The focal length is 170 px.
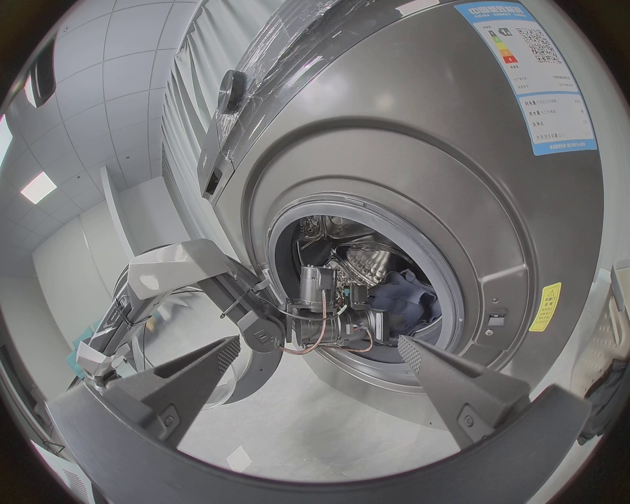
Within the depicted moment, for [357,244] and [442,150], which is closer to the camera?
[442,150]

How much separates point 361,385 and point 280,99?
556 mm

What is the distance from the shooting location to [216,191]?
322 mm

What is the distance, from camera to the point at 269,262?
0.323m

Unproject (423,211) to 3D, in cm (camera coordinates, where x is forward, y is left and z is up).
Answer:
(12.1, -8.7, 3.2)

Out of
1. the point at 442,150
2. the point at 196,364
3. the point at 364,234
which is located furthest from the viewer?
the point at 364,234

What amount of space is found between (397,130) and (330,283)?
191mm

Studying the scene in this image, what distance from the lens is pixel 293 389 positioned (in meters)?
0.584

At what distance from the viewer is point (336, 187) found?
16.4 cm

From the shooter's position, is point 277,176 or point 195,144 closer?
point 277,176

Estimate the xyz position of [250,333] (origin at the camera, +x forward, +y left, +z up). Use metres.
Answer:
(0.205, 0.086, -0.110)

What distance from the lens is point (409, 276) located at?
0.414 metres

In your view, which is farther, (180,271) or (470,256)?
(180,271)

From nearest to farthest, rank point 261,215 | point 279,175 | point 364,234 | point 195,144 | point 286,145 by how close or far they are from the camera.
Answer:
point 286,145 → point 279,175 → point 261,215 → point 364,234 → point 195,144

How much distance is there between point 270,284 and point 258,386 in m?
0.305

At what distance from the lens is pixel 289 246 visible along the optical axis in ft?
1.075

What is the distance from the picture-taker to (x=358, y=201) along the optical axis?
150 millimetres

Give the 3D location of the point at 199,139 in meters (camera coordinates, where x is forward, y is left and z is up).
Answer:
(1.083, 0.965, 0.923)

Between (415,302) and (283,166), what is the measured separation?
0.379 metres

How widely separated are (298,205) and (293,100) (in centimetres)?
11.3

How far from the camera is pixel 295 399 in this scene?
537 millimetres

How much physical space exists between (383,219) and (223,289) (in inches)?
8.29

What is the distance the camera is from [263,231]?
0.970 feet
